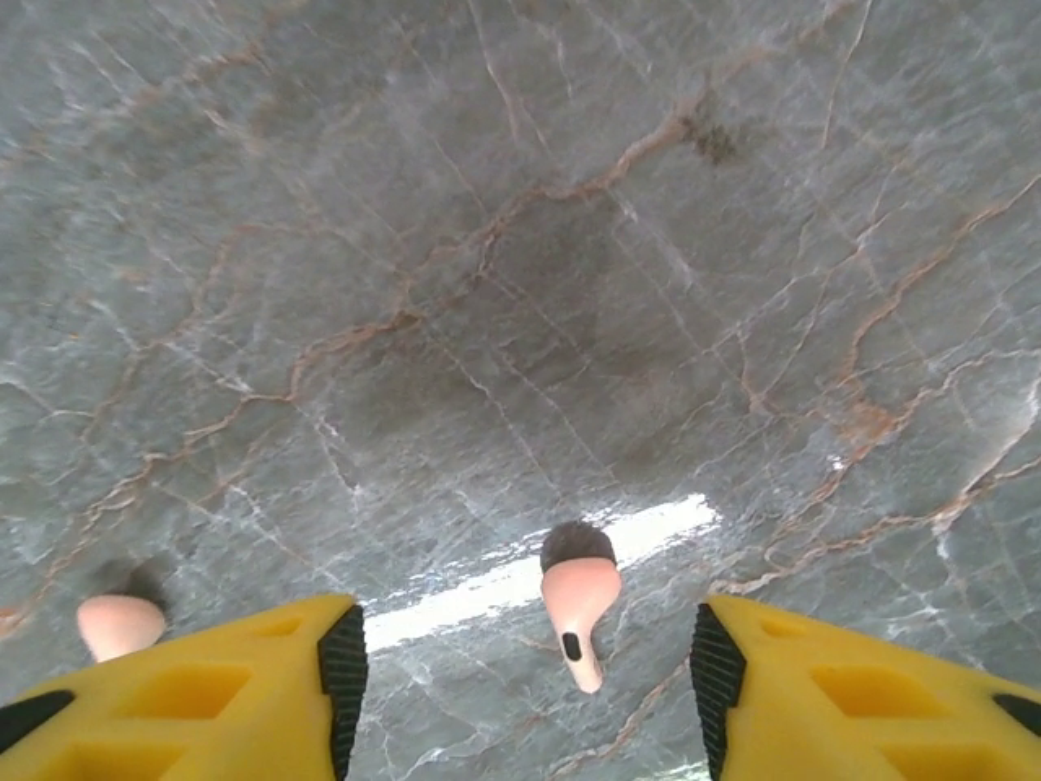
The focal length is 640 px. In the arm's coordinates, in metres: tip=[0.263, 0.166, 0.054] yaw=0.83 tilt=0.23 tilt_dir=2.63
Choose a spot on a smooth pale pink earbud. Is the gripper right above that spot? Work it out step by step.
Smooth pale pink earbud: pixel (579, 586)
Spot straight below the gripper: (539, 510)
Offset right in the image: about 0.008 m
Offset up in the image: about -0.015 m
Image right, in the arm's axes = (cos(yaw), sin(yaw)) = (cos(0.83), sin(0.83)) = (0.675, 0.738)
Image up, in the arm's axes = (-sin(yaw), cos(yaw)) = (-0.738, 0.675)
Move = offset right * image right + offset up * image up = 0.008 * (0.675, 0.738) + (-0.015) * (-0.738, 0.675) = (0.016, -0.004) m
New position = tip + move = (0.263, 0.166) + (0.016, -0.004) = (0.279, 0.162) m
Length of the move = sqrt(0.016^2 + (-0.004)^2) = 0.016 m
Lined up (within 0.02 m)? 0.016 < 0.02, so yes
